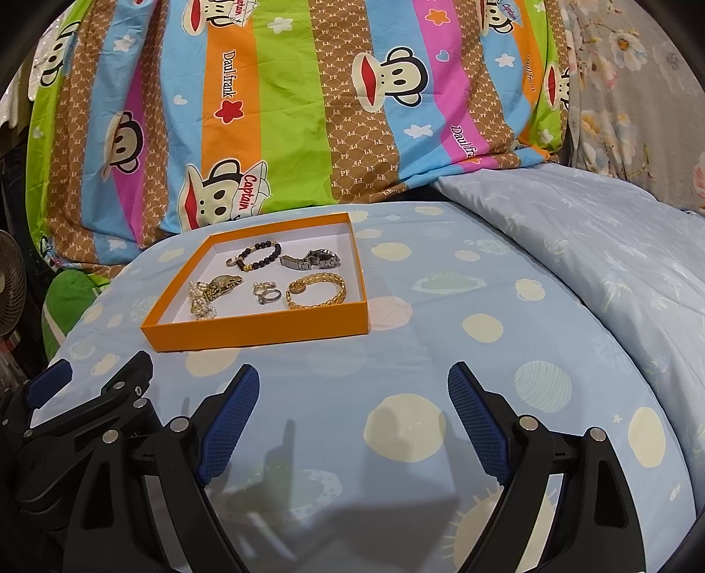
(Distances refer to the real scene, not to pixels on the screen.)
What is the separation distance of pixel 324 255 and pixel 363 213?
0.175m

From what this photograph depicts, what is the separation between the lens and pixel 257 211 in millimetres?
486

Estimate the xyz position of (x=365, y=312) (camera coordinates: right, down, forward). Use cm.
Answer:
(0.8, 1.2, 19.8)

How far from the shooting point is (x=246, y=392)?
92 millimetres

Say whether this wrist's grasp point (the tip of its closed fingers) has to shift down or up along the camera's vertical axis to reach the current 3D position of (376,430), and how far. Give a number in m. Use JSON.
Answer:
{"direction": "down", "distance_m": 0.042}

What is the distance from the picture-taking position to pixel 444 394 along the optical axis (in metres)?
0.160

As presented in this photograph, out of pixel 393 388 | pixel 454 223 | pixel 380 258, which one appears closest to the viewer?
pixel 393 388

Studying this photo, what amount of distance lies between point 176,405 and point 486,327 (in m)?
0.250

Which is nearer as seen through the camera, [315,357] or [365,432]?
[365,432]

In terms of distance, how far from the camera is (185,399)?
16.6cm

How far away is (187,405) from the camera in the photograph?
0.530ft

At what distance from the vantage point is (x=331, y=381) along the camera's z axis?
0.177 m

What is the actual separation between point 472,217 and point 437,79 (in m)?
0.427

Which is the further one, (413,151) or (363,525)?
(413,151)

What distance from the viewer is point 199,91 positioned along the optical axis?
0.420 meters

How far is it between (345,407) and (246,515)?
3.60 inches

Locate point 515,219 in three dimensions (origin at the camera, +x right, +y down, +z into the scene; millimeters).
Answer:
(216, -104, 311)

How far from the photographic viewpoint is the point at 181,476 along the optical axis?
0.045m

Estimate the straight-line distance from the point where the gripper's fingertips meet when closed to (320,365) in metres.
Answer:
0.066

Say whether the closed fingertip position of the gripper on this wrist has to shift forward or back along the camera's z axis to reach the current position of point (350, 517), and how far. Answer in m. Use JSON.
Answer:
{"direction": "back", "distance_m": 0.025}

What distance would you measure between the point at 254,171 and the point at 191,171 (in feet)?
0.457

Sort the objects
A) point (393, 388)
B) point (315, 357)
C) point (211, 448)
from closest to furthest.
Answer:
point (211, 448)
point (393, 388)
point (315, 357)

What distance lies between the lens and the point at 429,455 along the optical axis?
129 mm

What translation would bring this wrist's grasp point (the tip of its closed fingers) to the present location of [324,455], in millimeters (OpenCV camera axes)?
(-18, 53, 6)

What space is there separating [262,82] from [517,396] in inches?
28.60

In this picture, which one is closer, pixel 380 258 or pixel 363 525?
pixel 363 525

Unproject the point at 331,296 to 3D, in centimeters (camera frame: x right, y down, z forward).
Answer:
(-2.1, 0.0, 25.6)
